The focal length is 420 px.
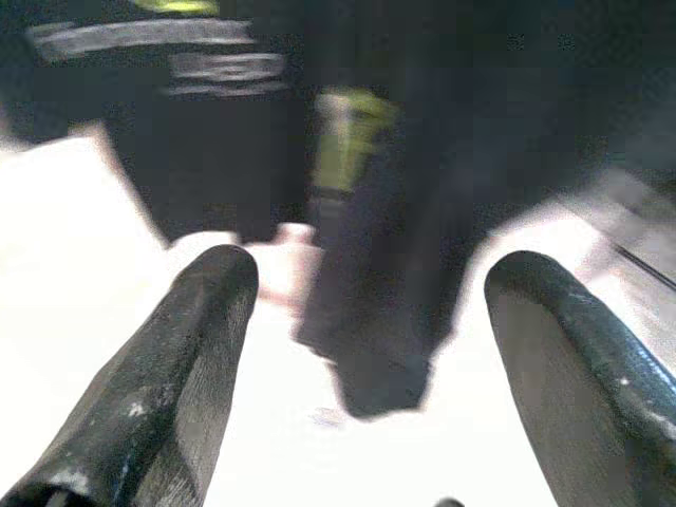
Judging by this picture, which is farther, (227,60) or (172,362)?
(227,60)

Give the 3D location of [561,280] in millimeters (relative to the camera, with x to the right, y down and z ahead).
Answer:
(42, 4, 80)

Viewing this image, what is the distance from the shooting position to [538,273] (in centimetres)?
8.5

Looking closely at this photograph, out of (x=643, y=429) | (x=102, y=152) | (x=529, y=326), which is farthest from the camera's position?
(x=102, y=152)

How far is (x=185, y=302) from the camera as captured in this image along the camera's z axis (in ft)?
0.237

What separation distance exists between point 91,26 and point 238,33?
142mm

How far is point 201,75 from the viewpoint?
1.527 feet

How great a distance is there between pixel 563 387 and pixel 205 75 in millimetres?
490

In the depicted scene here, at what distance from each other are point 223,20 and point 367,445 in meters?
0.714

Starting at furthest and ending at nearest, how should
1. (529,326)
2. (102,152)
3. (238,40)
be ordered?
(102,152)
(238,40)
(529,326)

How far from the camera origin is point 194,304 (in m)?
0.071

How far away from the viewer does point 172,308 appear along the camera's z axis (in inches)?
2.79

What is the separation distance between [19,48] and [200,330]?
1.679ft

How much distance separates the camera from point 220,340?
0.074 m

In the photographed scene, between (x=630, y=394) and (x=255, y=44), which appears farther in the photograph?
(x=255, y=44)

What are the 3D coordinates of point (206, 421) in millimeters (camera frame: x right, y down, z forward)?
(-21, 27, 69)

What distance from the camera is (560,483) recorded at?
0.238ft

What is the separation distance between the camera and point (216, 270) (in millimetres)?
84

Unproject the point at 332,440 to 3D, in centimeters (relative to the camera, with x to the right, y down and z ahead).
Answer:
(-1.1, 33.8, 78.9)

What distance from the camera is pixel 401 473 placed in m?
0.777

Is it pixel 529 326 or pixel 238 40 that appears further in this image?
pixel 238 40

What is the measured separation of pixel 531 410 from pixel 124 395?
0.072 meters
